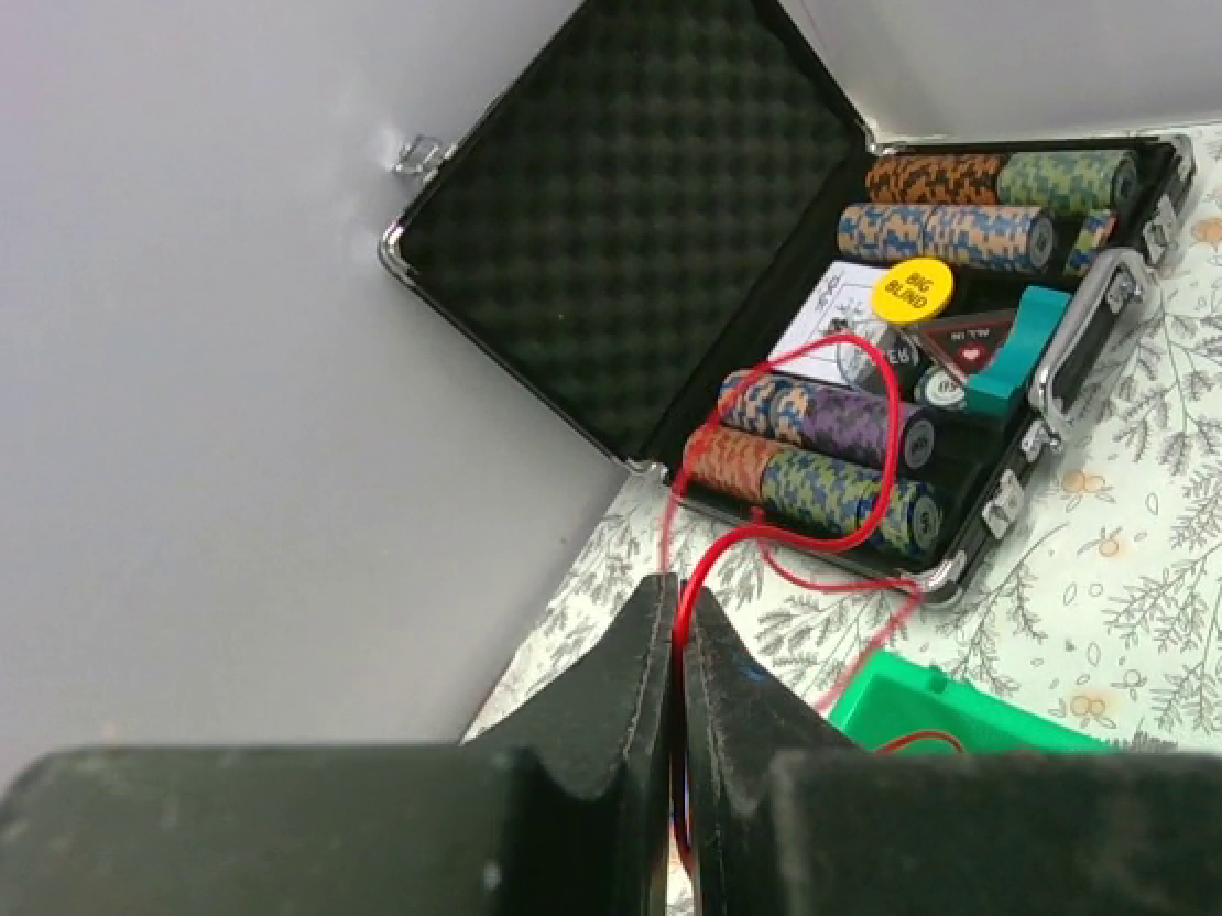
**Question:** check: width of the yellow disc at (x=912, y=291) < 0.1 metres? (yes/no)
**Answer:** Yes.

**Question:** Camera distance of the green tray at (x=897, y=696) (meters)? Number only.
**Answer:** 0.340

